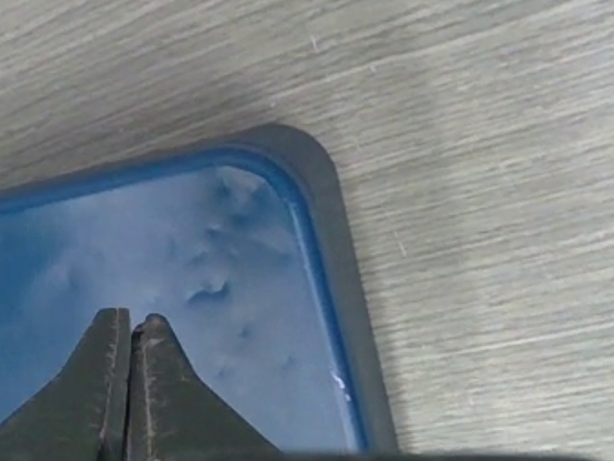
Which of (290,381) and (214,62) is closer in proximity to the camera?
(290,381)

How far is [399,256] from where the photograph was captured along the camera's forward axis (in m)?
0.27

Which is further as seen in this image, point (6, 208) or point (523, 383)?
point (523, 383)

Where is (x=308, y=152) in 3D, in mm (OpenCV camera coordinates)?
(0, -24, 242)

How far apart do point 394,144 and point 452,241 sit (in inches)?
1.42

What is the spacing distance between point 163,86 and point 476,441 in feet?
0.53

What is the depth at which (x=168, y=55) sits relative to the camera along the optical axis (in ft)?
0.88

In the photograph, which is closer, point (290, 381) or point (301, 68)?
point (290, 381)

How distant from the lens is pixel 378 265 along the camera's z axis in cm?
27.2

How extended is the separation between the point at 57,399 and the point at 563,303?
203mm

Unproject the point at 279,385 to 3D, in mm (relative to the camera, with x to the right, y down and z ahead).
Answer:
(-8, 42, 215)

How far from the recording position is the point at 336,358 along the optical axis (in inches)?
8.31

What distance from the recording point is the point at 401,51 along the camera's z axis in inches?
10.11

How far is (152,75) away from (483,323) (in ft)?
0.45

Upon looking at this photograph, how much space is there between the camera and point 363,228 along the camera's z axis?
0.886ft

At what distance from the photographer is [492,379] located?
0.899 ft

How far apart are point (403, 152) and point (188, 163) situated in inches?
3.30

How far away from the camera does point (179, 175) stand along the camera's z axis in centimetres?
20.6

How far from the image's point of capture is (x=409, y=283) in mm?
272

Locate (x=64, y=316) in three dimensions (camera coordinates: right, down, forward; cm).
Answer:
(-6.9, 2.5, 21.9)

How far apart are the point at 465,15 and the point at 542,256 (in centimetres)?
7.8
